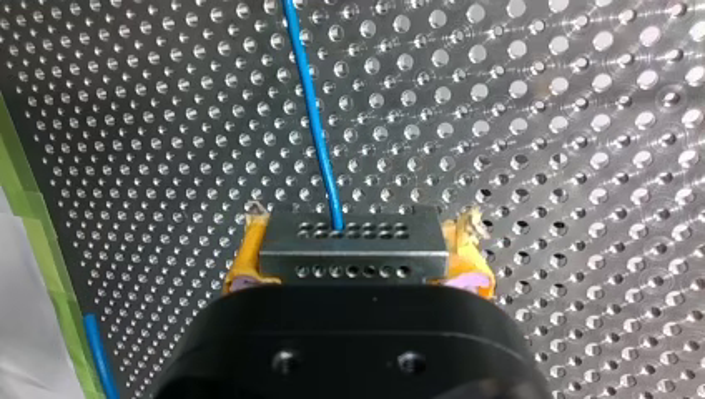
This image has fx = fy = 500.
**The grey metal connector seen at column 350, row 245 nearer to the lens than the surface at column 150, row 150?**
yes

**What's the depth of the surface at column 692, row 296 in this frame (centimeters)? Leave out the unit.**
26.9

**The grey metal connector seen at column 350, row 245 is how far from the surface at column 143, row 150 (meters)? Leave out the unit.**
0.312

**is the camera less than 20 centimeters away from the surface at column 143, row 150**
no

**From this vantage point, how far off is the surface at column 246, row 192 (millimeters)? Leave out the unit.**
357

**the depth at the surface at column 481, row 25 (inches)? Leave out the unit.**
10.1

